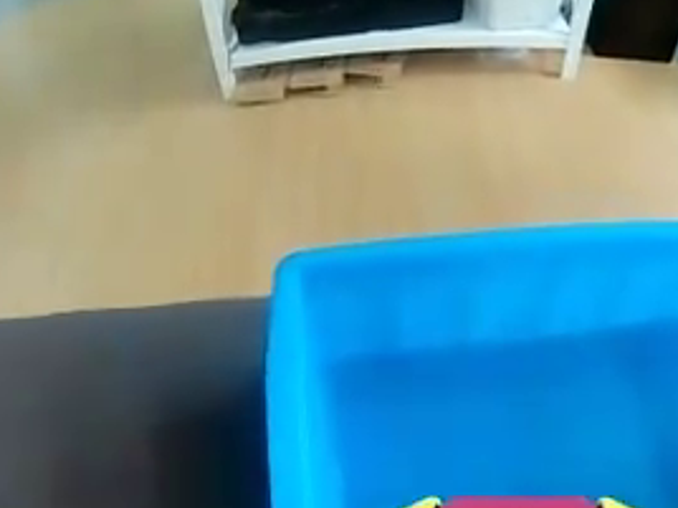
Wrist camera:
**Question:** Looking from the camera, how much further away is pixel [590, 185] than pixel [388, 441]?
**Answer:** Around 103.5 cm, I think.

**Question:** Which is more close to camera, pixel [378, 476] or pixel [641, 6]?
**Answer:** That would be pixel [378, 476].

**Question:** How far off is pixel [469, 428] from whoever took this picture?
**Answer:** Estimated at 21.3 cm.

**Question:** Along the viewing direction, how far away is pixel [648, 441]?
**Answer:** Roughly 19.3 cm.

**Question:** Find the depth of pixel [411, 433].
**Answer:** Looks like 21.6 cm.

**Question:** What distance separates pixel [378, 476] from pixel [590, 185]?
**Answer:** ~124.5 cm

